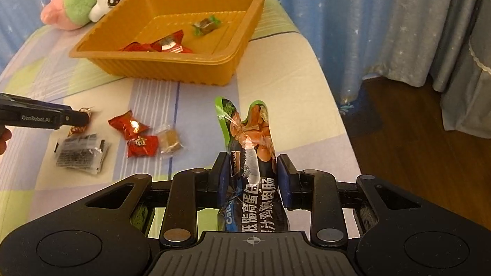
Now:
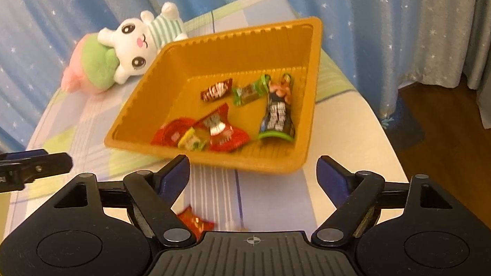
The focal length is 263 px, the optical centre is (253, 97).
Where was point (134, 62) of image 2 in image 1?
[110, 1]
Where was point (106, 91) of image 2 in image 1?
[80, 28]
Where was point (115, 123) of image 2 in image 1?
[82, 40]
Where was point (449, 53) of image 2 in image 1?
[417, 52]
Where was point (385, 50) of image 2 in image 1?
[351, 34]
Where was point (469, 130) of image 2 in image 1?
[428, 128]
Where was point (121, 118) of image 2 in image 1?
[88, 36]
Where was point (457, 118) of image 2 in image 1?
[418, 115]
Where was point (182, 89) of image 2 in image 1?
[147, 24]
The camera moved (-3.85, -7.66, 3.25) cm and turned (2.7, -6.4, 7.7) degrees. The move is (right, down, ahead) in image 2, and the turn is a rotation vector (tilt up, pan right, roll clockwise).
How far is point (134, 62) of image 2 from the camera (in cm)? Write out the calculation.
In image 1: (110, 1)
Lens distortion: too large to triangulate
Depth: about 49.6 cm
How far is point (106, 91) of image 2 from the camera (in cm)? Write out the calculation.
In image 1: (80, 28)
Lens distortion: too large to triangulate
Depth: about 55.5 cm
